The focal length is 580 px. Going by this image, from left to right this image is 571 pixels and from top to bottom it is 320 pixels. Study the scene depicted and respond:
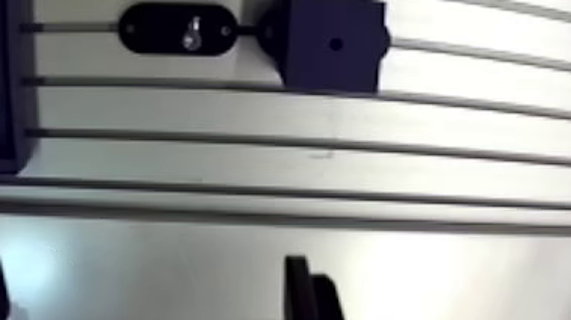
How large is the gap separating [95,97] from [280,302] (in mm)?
271

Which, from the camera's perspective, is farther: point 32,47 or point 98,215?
point 98,215

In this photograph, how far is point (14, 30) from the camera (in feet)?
1.51

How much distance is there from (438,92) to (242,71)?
0.604 feet

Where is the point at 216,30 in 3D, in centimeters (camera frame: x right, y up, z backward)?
(-5.8, 11.2, -48.9)

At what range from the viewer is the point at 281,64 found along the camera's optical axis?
46.1 centimetres

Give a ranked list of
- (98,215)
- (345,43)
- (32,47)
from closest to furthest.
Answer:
1. (345,43)
2. (32,47)
3. (98,215)

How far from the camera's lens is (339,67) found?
1.466 feet

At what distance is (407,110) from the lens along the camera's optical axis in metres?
0.54

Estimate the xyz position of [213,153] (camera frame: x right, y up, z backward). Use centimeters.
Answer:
(-6.6, 0.6, -53.3)

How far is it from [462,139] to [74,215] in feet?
1.26

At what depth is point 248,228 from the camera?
1.795 feet

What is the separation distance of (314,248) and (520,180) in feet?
0.74

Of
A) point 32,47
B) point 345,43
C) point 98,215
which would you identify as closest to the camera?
point 345,43

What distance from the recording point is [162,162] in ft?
1.74

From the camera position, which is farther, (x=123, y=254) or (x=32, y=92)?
(x=123, y=254)

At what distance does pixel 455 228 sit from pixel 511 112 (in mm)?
132

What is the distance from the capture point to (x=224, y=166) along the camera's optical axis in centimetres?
53.8

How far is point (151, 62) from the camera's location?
19.79 inches

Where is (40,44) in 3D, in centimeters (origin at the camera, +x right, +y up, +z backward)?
(-22.1, 10.8, -48.6)

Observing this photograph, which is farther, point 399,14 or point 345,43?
point 399,14

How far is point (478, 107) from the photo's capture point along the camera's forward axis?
1.786ft

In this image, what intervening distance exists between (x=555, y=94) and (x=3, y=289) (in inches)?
21.20
